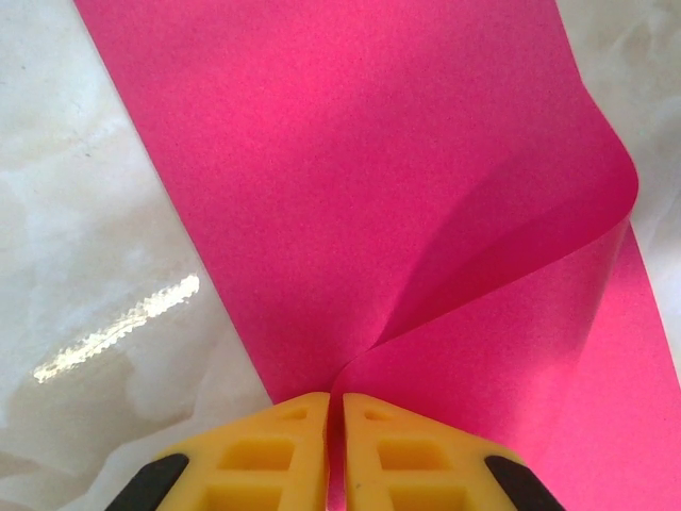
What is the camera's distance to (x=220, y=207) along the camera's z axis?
86 millimetres

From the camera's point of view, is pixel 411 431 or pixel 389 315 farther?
pixel 389 315

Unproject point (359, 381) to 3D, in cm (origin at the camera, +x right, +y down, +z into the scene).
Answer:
(0.6, 2.8, 9.4)

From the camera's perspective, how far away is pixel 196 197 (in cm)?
8.5

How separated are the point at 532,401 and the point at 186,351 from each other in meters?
0.08

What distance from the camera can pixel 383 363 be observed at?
0.10m

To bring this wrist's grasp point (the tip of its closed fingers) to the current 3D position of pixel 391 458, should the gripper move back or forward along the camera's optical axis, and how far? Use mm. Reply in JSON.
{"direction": "back", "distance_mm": 22}

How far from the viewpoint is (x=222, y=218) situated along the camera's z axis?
8.6 cm

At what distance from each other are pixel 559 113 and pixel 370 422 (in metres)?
0.08

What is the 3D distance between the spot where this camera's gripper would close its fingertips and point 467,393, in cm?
3.2

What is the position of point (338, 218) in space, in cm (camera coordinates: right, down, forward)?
(0.1, -0.9, 9.0)

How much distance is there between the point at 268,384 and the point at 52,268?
0.05 m

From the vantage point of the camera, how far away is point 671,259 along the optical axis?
107 mm

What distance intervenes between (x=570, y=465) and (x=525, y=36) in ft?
0.35

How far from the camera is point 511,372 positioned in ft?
0.33

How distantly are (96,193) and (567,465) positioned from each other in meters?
0.13

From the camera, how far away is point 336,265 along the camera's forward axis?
0.09 m

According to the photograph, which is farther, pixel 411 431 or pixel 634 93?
pixel 634 93

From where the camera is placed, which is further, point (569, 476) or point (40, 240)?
point (569, 476)

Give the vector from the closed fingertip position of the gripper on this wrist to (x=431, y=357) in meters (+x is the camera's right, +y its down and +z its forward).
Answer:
(0.022, -0.011, 0.004)

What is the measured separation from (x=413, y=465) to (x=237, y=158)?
0.219 ft

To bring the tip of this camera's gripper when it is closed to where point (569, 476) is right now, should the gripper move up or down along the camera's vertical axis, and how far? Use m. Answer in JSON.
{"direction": "down", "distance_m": 0.023}

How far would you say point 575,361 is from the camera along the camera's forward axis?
0.10 meters

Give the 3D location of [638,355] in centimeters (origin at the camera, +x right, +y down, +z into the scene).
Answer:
(8.0, 2.5, 10.8)

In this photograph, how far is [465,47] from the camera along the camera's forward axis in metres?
0.09
